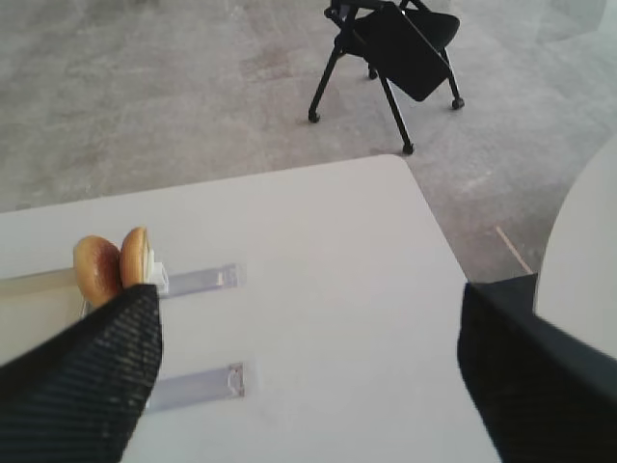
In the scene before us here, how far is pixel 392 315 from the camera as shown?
0.569 metres

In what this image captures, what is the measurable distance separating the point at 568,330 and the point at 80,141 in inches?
88.37

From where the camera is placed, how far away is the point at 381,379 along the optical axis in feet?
1.681

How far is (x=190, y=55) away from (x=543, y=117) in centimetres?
200.4

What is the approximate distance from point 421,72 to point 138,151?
1306 mm

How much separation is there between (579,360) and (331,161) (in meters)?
2.009

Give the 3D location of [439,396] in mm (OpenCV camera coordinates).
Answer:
(134, 189, 496)

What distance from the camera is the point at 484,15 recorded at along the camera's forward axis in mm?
3095

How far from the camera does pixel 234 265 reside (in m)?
0.639

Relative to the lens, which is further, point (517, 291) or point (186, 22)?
point (186, 22)

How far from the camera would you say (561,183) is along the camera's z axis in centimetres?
189.6

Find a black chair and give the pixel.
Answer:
(401,43)

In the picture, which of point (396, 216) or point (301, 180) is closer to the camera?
point (396, 216)

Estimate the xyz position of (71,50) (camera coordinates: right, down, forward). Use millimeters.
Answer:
(-1510, -1047, 2995)

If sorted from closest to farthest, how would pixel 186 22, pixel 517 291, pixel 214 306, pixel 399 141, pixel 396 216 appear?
1. pixel 214 306
2. pixel 396 216
3. pixel 517 291
4. pixel 399 141
5. pixel 186 22

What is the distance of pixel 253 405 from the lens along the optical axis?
499 mm

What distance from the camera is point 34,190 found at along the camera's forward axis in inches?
79.45

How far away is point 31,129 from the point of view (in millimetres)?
2361
